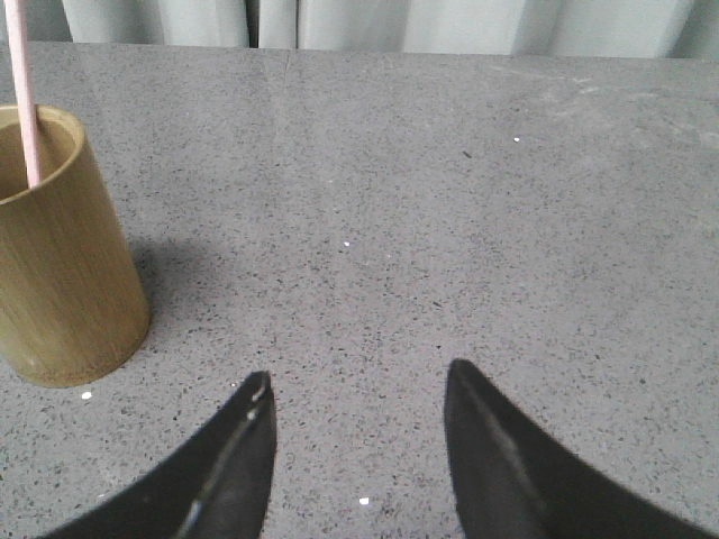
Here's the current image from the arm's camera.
Between the point at [117, 292] and the point at [666, 177], how far is it?
Options: 20 cm | 92 cm | 43 cm
43 cm
Between the point at [485, 118] and the point at [579, 152], how far is it?
Options: 6 cm | 9 cm
9 cm
Between the point at [236, 39] and the point at [654, 192], how far is it?
Options: 44 cm | 94 cm | 21 cm
44 cm
Find the depth of the point at [666, 177].
Options: 46 cm | 29 cm | 18 cm
46 cm
Need the farther of the point at [236, 39] and the point at [654, 192] from the camera.
Options: the point at [654, 192] | the point at [236, 39]
the point at [236, 39]
